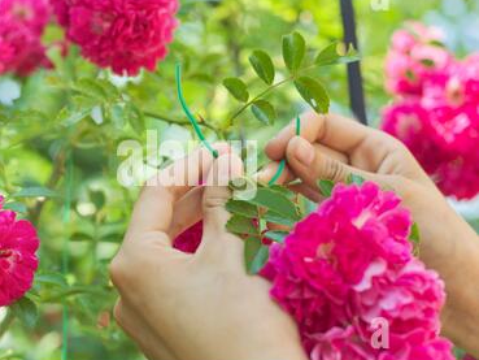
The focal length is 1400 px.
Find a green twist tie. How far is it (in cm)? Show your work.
Location: (191, 115)
Endpoints: (177, 64), (216, 157)
Size in pixels = sqrt((216 - 177)**2 + (157 - 64)**2) = 101 px
Physical size ~ 5.9 cm
Distance from the camera = focal length * physical size / size in pixels = 1400 * 5.9 / 101 = 81.8 cm
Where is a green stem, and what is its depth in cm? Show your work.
Location: (266, 92)
Endpoints: (227, 121), (314, 65)
Size in pixels = sqrt((314 - 227)**2 + (121 - 65)**2) = 103 px
Physical size ~ 6.1 cm
Distance from the camera = focal length * physical size / size in pixels = 1400 * 6.1 / 103 = 82.9 cm
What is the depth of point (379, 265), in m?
0.694
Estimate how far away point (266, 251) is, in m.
0.733
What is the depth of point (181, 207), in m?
0.818
